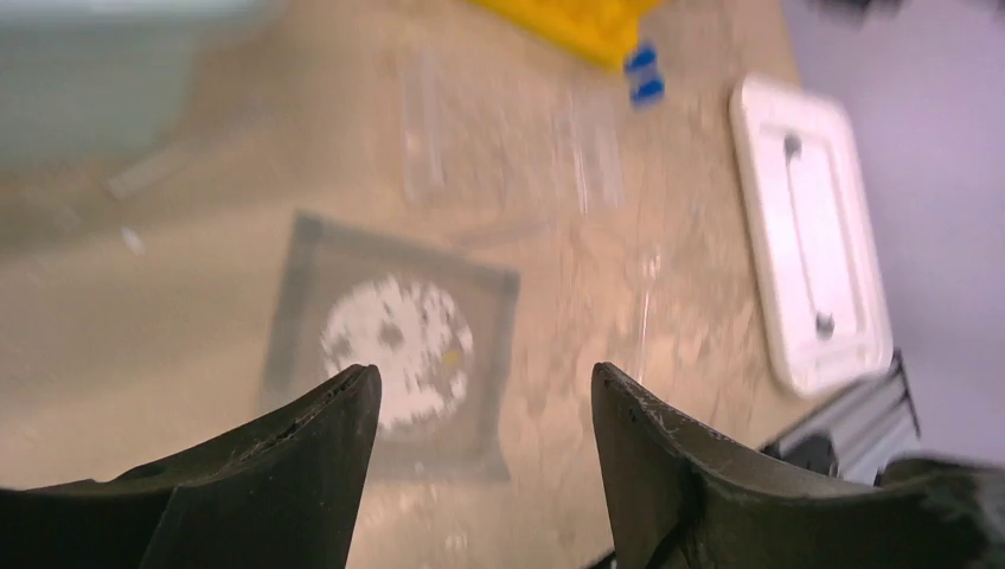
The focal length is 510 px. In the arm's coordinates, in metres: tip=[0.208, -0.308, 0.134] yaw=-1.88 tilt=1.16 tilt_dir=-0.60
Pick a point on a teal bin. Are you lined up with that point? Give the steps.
Teal bin: pixel (95, 53)
Spot straight below the gripper: (353, 385)
Offset right in the image ≈ -0.119 m
Offset up in the image ≈ 0.132 m
Image right, in the arm's axes = (cos(yaw), sin(yaw)) = (cos(-1.88), sin(-1.88)) = (-0.304, -0.953)
Image up, in the arm's axes = (-sin(yaw), cos(yaw)) = (0.953, -0.304)
Move = offset right · image right + offset up · image up = -0.119 · (-0.304, -0.953) + 0.132 · (0.953, -0.304) = (0.162, 0.073) m
Goal = tip + move = (0.208, -0.308) + (0.162, 0.073) = (0.370, -0.235) m
Length of the move = √(0.162² + 0.073²) = 0.178 m
Lined up (within 0.02 m)? 0.178 ≥ 0.02, so no
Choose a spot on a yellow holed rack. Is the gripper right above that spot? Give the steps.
Yellow holed rack: pixel (591, 26)
Spot straight below the gripper: (353, 385)
Offset right in the image ≈ 0.143 m
Offset up in the image ≈ 0.255 m
Image right, in the arm's axes = (cos(yaw), sin(yaw)) = (cos(-1.88), sin(-1.88)) = (-0.304, -0.953)
Image up, in the arm's axes = (-sin(yaw), cos(yaw)) = (0.953, -0.304)
Move = offset right · image right + offset up · image up = 0.143 · (-0.304, -0.953) + 0.255 · (0.953, -0.304) = (0.200, -0.214) m
Goal = tip + move = (0.208, -0.308) + (0.200, -0.214) = (0.408, -0.522) m
Length of the move = √(0.200² + (-0.214)²) = 0.293 m
Lined up (within 0.02 m)? 0.293 ≥ 0.02, so no
